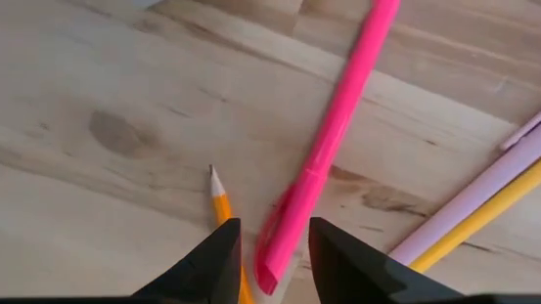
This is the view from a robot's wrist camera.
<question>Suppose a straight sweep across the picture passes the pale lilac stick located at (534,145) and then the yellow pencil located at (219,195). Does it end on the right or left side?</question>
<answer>Left.</answer>
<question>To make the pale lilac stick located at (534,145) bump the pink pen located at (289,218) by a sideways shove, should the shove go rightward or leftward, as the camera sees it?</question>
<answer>Leftward.</answer>
